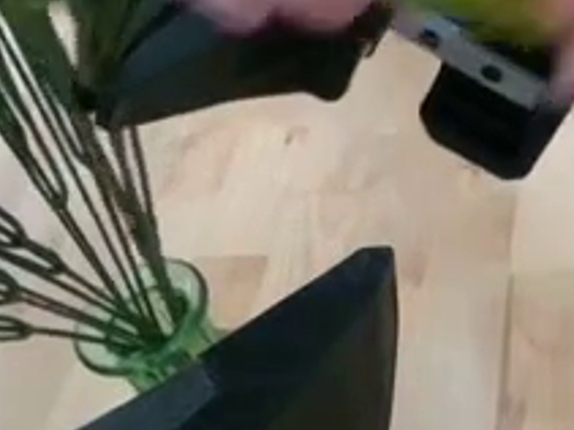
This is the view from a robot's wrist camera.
### Quick one: depth of the point at x=23, y=200?
a) 64.0 centimeters b) 42.2 centimeters c) 18.4 centimeters d) 27.8 centimeters
a) 64.0 centimeters

### From the camera's point of view, which is nearer: the point at x=466, y=83 or the point at x=102, y=393?
a) the point at x=102, y=393 b) the point at x=466, y=83
b) the point at x=466, y=83

### which one closer to camera, the point at x=292, y=210 or the point at x=287, y=344?
a) the point at x=292, y=210 b) the point at x=287, y=344
b) the point at x=287, y=344

### Estimate how far from the lens the point at x=311, y=159 is.
a) 16.0 centimeters b) 57.4 centimeters c) 30.3 centimeters
b) 57.4 centimeters

